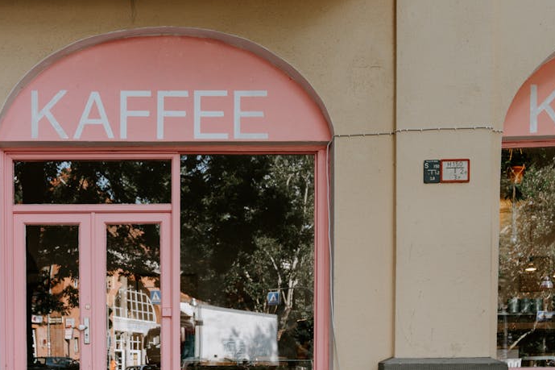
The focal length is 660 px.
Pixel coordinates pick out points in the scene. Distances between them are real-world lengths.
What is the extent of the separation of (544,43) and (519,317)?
258 cm

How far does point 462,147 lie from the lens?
606 cm

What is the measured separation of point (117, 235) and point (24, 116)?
1.43 metres

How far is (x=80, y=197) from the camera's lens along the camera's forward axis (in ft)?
20.4

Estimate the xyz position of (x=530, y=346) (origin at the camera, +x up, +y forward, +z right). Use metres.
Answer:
(-1.57, 6.65, 2.42)

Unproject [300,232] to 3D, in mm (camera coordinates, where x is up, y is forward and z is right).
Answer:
(-464, 6386, 208)

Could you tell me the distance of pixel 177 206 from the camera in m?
6.28

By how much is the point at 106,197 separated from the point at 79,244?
1.74ft

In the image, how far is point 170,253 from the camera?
625cm

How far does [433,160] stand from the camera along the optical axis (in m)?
6.04

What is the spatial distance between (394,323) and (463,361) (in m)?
0.66

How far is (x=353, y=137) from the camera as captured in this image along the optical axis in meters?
6.14

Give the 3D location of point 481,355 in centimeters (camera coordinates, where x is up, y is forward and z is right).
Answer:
(-151, 599, 177)

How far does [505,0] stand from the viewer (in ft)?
20.4

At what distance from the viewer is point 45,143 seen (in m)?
5.98

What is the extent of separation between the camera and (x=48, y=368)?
6.06 m

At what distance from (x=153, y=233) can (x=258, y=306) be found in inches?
49.1

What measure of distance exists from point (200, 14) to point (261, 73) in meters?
0.78
